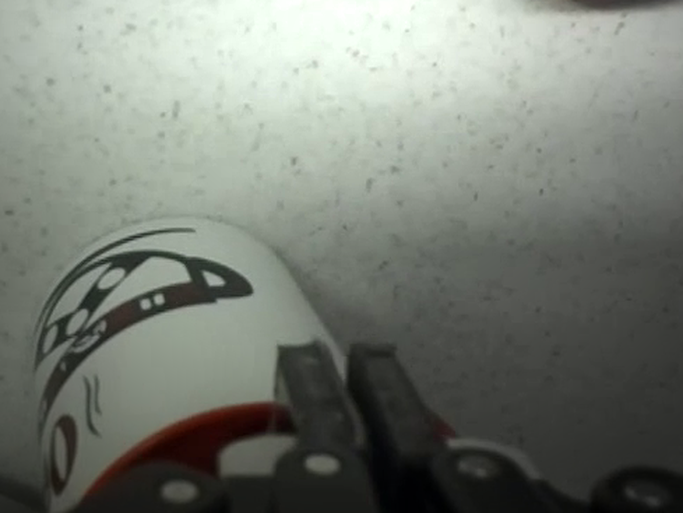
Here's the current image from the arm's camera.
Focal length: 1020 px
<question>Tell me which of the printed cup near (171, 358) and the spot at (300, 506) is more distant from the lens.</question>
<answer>printed cup near (171, 358)</answer>
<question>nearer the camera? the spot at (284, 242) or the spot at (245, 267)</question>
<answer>spot at (245, 267)</answer>
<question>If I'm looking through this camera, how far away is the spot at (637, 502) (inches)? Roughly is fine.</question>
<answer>5</answer>
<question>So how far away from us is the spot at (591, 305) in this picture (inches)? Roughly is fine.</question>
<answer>13</answer>
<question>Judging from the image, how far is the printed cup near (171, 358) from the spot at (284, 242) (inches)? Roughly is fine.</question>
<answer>4</answer>
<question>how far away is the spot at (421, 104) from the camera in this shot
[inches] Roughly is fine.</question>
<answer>11</answer>
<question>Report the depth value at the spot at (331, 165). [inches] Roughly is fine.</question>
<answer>11</answer>
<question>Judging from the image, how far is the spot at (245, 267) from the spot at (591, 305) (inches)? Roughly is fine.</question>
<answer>5</answer>
